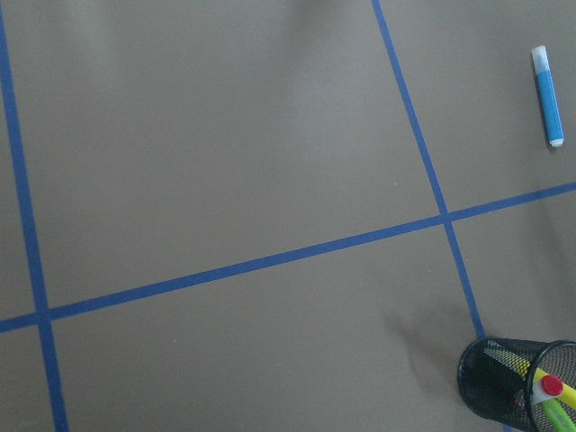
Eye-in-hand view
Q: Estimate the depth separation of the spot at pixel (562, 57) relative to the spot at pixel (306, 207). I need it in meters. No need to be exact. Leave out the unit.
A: 0.12
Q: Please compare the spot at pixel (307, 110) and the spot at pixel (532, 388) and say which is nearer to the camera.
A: spot at pixel (532, 388)
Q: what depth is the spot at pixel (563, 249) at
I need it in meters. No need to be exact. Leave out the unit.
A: 0.49
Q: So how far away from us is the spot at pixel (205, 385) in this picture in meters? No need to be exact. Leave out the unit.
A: 0.37
